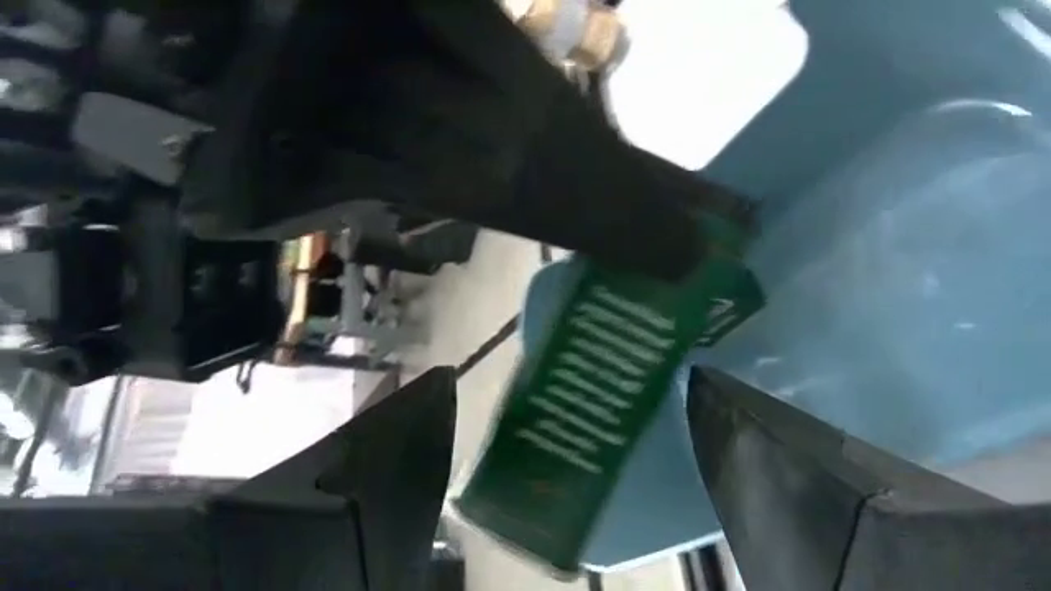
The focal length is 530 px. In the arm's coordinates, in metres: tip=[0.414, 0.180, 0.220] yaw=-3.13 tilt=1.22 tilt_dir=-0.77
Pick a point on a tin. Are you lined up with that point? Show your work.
Tin: pixel (600, 412)
Where the gripper would land if lowered vertically: (578, 392)
Offset right in the image ~ 0.008 m
Offset up in the image ~ -0.006 m
Image right, in the arm's axes = (cos(yaw), sin(yaw)) = (cos(-3.13), sin(-3.13)) = (-1.000, -0.012)
Image up, in the arm's axes = (-sin(yaw), cos(yaw)) = (0.012, -1.000)
Move = offset right * image right + offset up * image up = 0.008 * (-1.000, -0.012) + (-0.006) * (0.012, -1.000) = (-0.008, 0.006) m
Target = tip + move = (0.414, 0.180) + (-0.008, 0.006) = (0.406, 0.186) m
Distance to move = sqrt((-0.008)**2 + 0.006**2) = 0.010 m
Lined up (within 0.02 m)? 0.010 < 0.02, so yes
